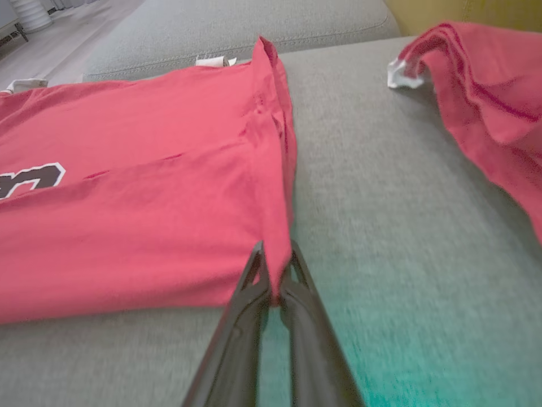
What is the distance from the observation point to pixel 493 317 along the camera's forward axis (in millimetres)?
92

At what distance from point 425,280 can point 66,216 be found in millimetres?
168

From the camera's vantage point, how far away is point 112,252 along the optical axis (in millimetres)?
123

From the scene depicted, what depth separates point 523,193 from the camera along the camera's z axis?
3.92 inches

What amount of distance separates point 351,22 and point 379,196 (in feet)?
1.277

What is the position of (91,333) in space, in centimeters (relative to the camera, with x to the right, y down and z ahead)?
(-7.1, 5.2, 10.6)

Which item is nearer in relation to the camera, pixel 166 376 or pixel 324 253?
pixel 166 376

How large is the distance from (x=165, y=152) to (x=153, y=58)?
0.359m

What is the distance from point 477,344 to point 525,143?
0.235 ft

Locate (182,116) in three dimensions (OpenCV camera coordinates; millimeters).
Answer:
(-61, -59, 196)

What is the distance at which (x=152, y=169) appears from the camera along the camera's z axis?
15.1 centimetres

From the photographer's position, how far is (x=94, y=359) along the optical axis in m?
0.099

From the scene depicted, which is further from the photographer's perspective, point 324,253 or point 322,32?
point 322,32

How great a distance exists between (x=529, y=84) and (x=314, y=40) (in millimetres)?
366

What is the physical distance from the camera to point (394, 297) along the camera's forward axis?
100mm

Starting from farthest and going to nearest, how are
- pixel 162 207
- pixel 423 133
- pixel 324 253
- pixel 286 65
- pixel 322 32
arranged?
pixel 322 32 → pixel 286 65 → pixel 423 133 → pixel 162 207 → pixel 324 253

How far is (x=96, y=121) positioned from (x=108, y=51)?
35.6cm

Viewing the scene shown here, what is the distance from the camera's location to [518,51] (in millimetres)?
124

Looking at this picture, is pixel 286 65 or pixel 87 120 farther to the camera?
pixel 286 65

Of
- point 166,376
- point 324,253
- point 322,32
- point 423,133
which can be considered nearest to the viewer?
point 166,376

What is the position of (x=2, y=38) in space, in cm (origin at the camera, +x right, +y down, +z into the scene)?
(-208.6, -128.9, 214.5)

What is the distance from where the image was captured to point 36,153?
19.1 cm

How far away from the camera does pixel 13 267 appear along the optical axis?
0.406ft
